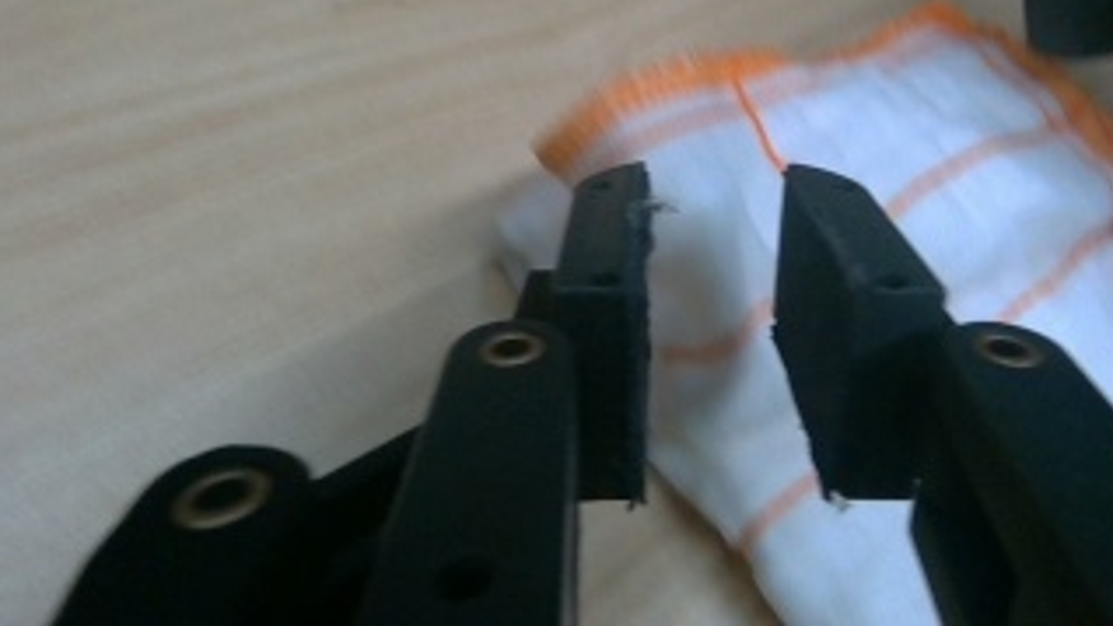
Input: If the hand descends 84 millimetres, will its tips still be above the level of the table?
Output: Nope.
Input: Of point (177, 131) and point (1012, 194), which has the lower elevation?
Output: Point (177, 131).
